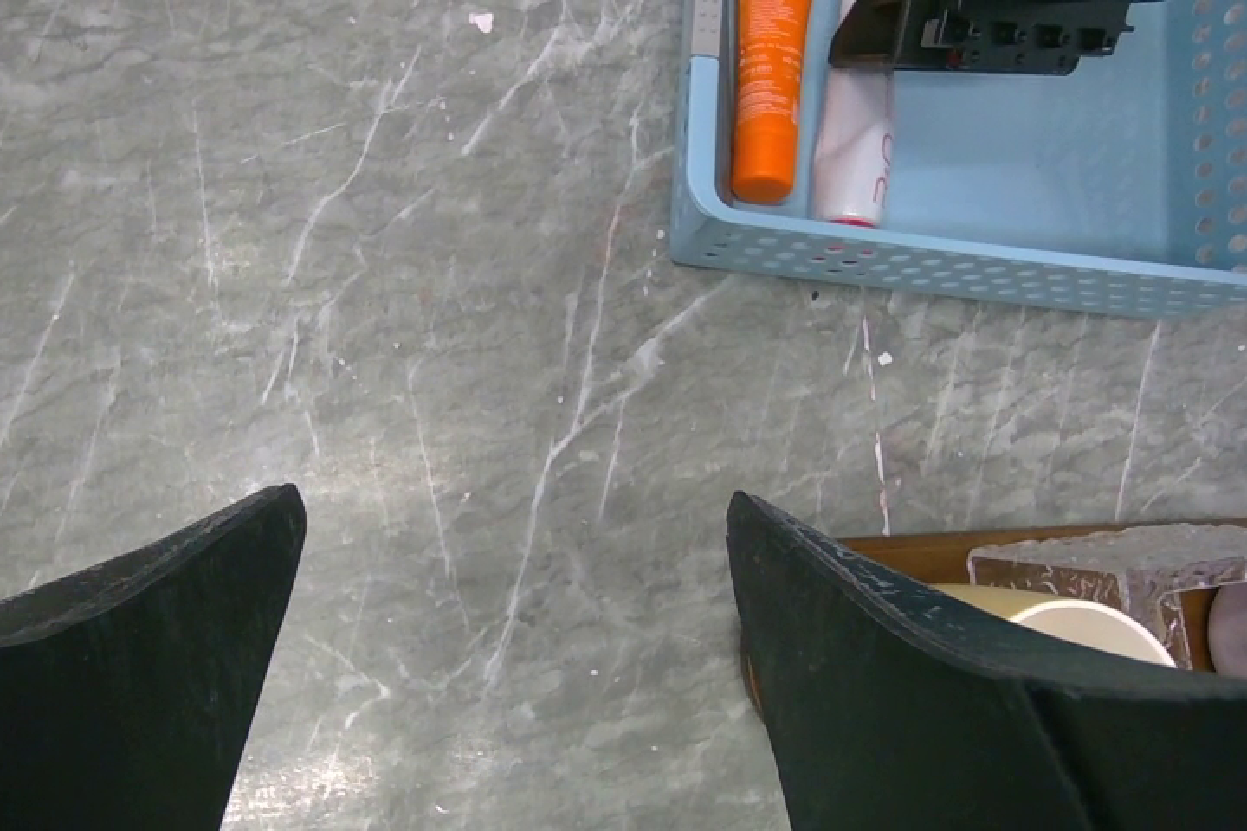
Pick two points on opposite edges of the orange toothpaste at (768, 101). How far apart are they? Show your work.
Actual span ≈ 3.0 cm
Opposite edges: (737, 99), (800, 103)
Span in pixels = sqrt((800 - 737)^2 + (103 - 99)^2) = 63 px
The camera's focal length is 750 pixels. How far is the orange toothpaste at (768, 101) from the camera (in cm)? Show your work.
Depth = focal length * actual span / span in pixels = 750 * 3.0 / 63 = 35.7 cm
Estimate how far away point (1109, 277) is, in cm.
31.4
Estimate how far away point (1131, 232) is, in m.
0.390
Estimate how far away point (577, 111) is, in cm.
36.6
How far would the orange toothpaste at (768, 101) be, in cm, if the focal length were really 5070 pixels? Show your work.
Depth = focal length * actual span / span in pixels = 5070 * 3.0 / 63 = 241.4 cm
